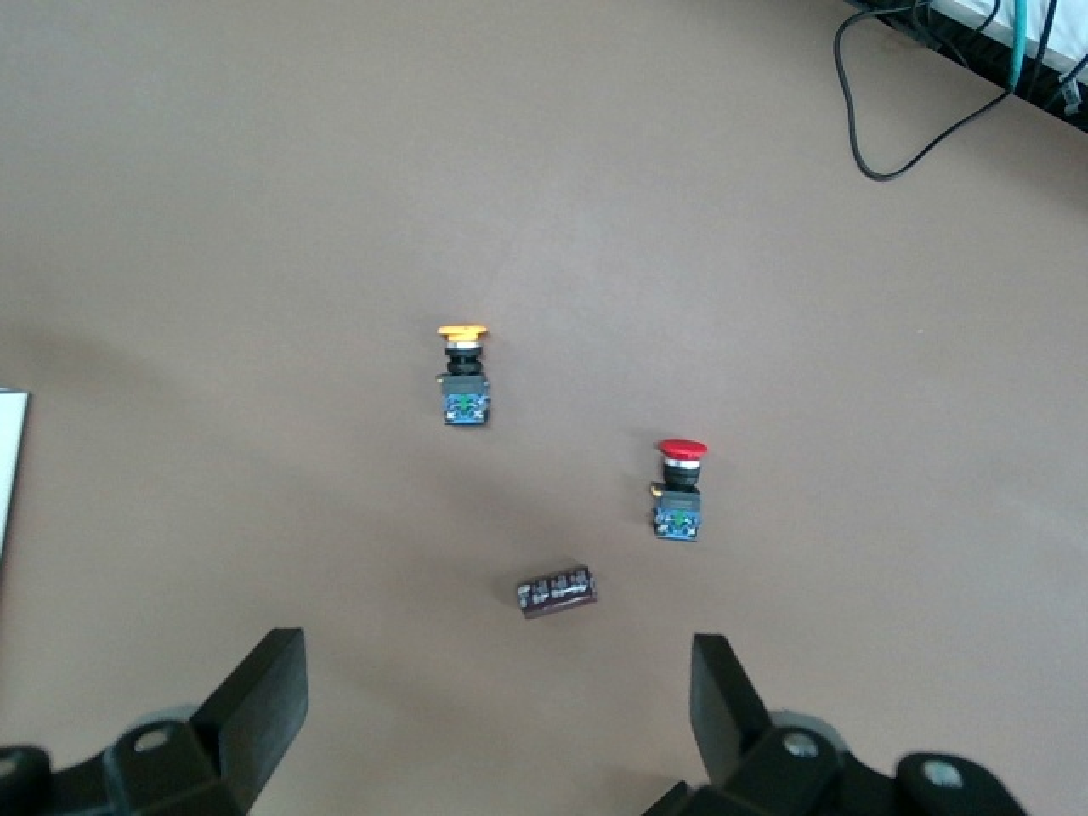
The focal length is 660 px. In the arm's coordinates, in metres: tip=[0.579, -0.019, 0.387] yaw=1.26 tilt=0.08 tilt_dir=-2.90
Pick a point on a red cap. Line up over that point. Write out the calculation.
Red cap: pixel (677, 449)
Going straight down, the gripper lands at: (552, 460)
Gap right in the picture ≈ 0.102 m
Gap up in the picture ≈ 0.011 m
Picture right, in the arm's axes = (cos(yaw), sin(yaw)) = (cos(1.26), sin(1.26)) = (0.306, 0.952)
Picture up, in the arm's axes = (-sin(yaw), cos(yaw)) = (-0.952, 0.306)
Move = gap right × picture right + gap up × picture up = 0.102 × (0.306, 0.952) + 0.011 × (-0.952, 0.306) = (0.021, 0.100) m
Target = tip + move = (0.579, -0.019) + (0.021, 0.100) = (0.600, 0.081) m
Length of the move = √(0.021² + 0.100²) = 0.102 m
Lined up before the move (within 0.02 m)? 0.102 ≥ 0.02, so no
